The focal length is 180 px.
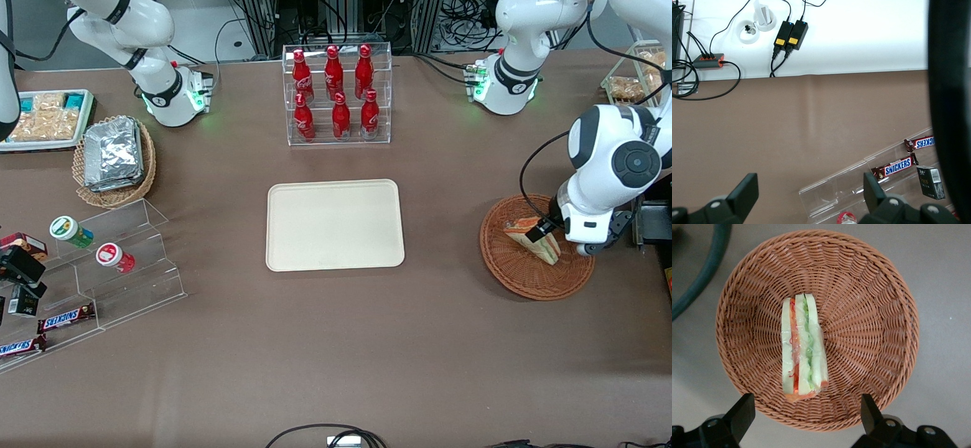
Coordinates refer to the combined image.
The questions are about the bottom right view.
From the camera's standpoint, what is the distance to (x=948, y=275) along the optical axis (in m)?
0.270

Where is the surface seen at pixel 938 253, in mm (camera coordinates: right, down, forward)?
(171, -125, 266)

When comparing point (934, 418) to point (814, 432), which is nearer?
point (934, 418)

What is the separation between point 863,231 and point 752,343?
253mm

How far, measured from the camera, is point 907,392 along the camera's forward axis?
1.032 feet

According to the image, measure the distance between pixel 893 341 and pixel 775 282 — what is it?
0.205 meters

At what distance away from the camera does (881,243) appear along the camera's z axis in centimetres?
27.2

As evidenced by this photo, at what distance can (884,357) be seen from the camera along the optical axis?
0.283 metres

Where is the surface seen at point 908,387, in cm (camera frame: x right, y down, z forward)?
(14.8, 8.6, 31.2)

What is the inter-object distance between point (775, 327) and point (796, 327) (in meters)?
0.080

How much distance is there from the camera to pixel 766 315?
11.76 inches

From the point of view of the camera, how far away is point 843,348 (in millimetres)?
291

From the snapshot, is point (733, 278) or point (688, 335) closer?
point (733, 278)

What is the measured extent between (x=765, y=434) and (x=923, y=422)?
12.02 inches

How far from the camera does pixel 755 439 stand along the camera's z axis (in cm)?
37.6

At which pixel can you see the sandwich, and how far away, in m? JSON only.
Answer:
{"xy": [802, 348], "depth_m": 0.216}

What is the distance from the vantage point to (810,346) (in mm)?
219

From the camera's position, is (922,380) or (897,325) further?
(922,380)
